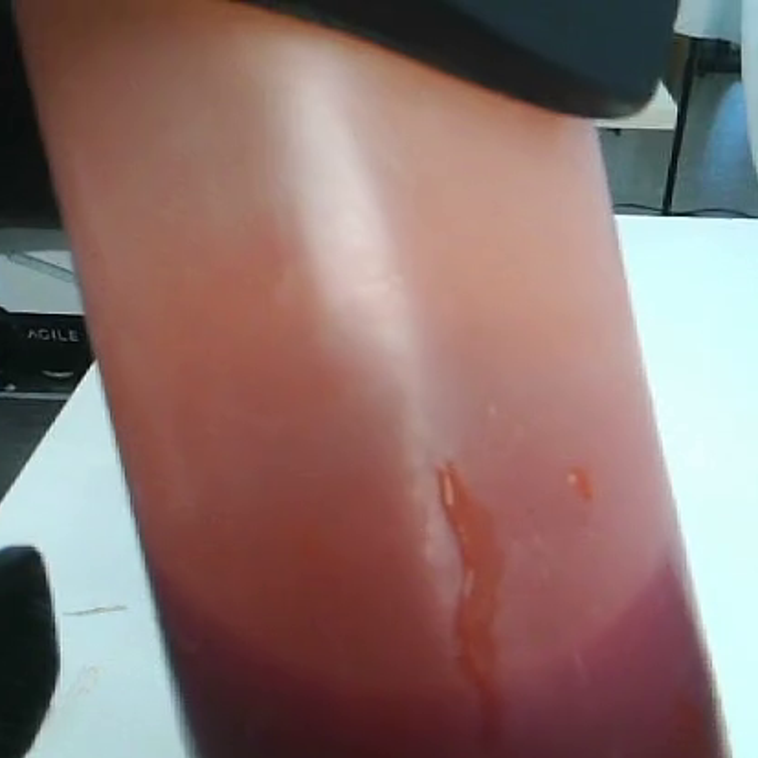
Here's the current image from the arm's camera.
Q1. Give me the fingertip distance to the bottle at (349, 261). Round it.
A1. 6 centimeters.

